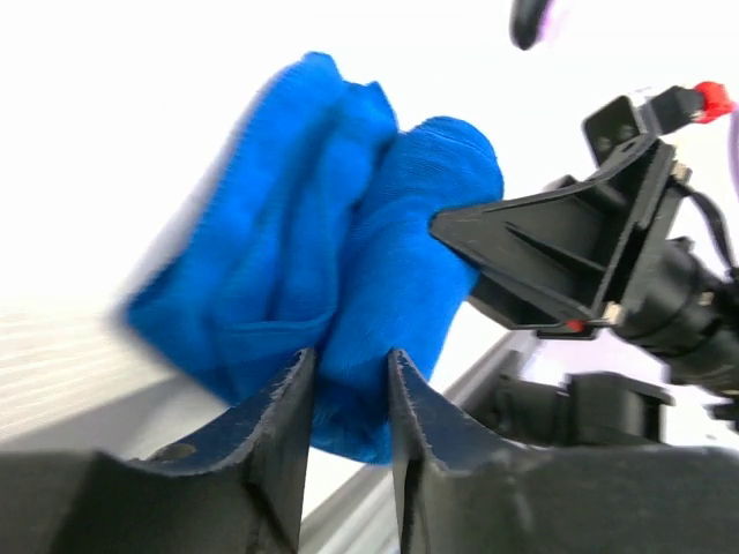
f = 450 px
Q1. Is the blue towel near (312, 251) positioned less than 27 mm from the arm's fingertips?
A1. No

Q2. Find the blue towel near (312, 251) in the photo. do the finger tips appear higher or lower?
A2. Lower

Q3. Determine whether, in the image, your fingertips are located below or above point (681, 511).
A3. Above

